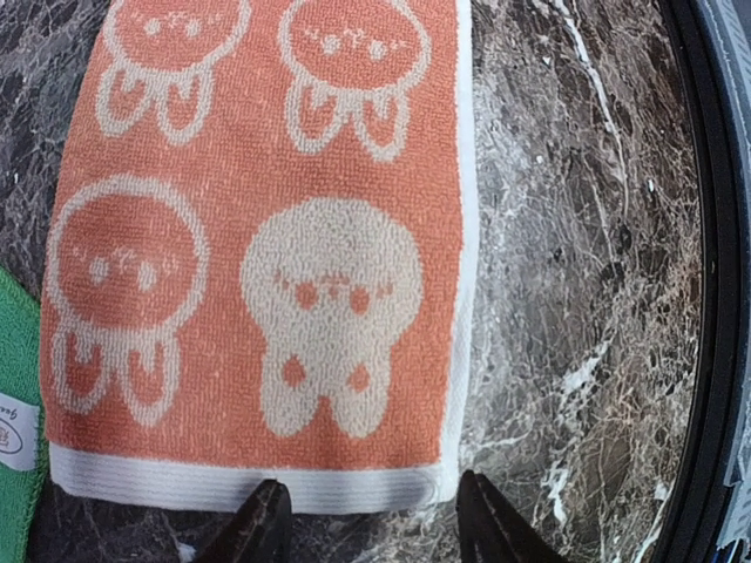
Q1. Would a gripper entering from the right border of the photo reach the green towel @ [25, 364] sooner than one entering from the left border?
A1. no

Q2. For the orange towel @ [262, 245] to come late in a sideways sweep across the picture, which side should the sweep start on, right or left?
A2. right

Q3. If the photo were rotated 180 degrees, which side would the orange towel @ [262, 245] end up on, right or left?
A3. right

Q4. One statement says the green towel @ [25, 364] is right of the image centre; another says it is left. Which should be rejected, the first or the second?
A4. the first

